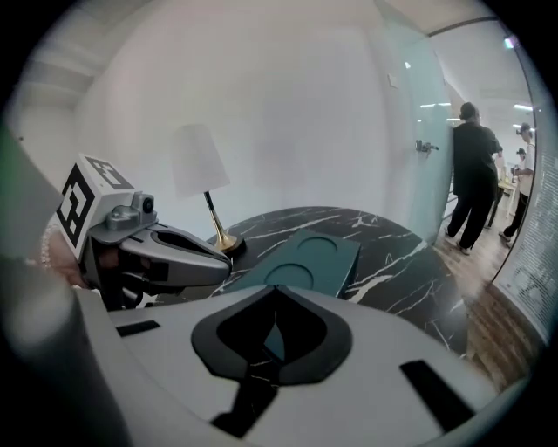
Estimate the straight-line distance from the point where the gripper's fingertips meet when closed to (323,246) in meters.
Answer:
0.18

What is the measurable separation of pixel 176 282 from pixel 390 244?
17.93 inches

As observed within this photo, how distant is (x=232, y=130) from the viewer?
1.654 ft

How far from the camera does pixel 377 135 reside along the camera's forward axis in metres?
0.58

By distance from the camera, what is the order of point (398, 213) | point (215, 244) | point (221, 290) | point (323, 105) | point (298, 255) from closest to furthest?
1. point (298, 255)
2. point (221, 290)
3. point (215, 244)
4. point (323, 105)
5. point (398, 213)

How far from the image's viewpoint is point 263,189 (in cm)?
63.2

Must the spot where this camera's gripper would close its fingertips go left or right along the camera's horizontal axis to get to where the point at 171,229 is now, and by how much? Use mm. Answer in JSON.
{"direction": "left", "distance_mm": 133}

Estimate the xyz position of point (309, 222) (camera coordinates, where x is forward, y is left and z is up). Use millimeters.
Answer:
(506, -121, 0)

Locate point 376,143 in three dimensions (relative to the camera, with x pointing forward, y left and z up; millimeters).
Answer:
(599, -568, 459)

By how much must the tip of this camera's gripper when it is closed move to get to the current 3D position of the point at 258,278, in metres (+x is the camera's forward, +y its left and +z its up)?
(0.107, 0.028, -0.044)

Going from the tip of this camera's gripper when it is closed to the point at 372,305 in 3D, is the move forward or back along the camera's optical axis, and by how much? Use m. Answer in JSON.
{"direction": "forward", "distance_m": 0.078}

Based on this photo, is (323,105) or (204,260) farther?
(323,105)

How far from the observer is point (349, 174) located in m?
0.65

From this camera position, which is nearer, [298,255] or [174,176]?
[298,255]

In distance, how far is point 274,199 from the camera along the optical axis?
2.157ft

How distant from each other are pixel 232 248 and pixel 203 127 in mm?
357

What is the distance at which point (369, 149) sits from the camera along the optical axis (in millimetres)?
611

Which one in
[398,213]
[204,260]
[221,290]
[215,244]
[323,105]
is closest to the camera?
[204,260]

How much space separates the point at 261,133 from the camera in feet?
1.73

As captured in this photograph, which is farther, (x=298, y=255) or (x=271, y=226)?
(x=271, y=226)

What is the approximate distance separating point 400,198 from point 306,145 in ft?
2.60

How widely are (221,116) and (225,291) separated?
676 mm

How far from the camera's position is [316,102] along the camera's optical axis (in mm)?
494

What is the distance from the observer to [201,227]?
0.65 m

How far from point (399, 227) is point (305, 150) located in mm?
513

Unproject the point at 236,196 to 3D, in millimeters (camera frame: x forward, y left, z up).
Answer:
(625, 207, 124)

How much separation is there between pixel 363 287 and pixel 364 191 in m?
0.67
